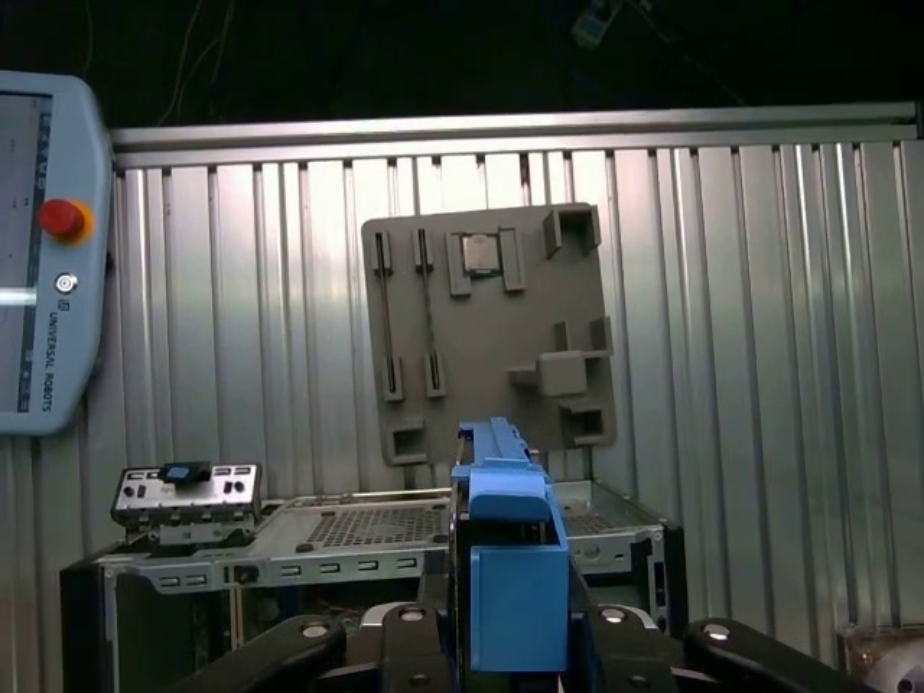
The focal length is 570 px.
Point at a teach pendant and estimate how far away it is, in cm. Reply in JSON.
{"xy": [44, 247], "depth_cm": 45.7}
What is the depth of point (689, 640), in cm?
10.4
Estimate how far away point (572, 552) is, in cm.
33.2
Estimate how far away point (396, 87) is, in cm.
129.2
